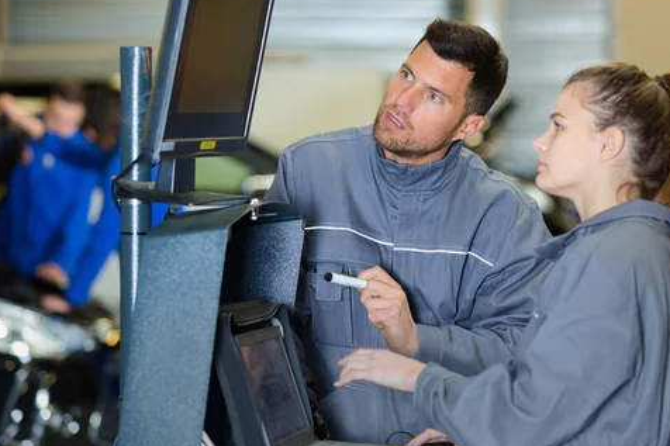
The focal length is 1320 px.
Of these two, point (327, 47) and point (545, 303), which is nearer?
point (545, 303)

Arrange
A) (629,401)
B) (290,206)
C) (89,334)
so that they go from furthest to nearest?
(89,334), (290,206), (629,401)

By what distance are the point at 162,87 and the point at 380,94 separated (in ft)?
24.3

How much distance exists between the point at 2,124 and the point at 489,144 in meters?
4.39

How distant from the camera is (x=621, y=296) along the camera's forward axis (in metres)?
1.85

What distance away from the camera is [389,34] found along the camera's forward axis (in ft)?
38.2

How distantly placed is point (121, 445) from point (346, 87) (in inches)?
286

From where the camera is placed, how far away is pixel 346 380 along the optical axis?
2.04 meters

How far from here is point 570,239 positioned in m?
2.01

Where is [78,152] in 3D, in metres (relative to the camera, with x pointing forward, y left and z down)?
(5.63, 1.09, -0.30)

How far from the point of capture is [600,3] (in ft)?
38.2

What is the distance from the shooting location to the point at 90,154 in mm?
5614

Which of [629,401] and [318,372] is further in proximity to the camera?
[318,372]

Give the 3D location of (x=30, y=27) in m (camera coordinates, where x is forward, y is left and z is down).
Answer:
(11.57, 2.65, -1.70)

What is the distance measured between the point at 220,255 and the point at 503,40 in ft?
31.9

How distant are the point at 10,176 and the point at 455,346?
307 centimetres

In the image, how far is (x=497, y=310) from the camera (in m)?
2.58

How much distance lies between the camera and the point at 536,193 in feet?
28.0

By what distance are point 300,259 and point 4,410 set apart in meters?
1.89

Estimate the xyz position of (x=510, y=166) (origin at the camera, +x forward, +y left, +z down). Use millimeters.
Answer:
(10651, -1416, -455)

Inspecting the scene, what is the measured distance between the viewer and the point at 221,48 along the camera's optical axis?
2.13 metres

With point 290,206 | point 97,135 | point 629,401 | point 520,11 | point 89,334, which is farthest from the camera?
point 520,11

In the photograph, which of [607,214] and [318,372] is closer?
[607,214]
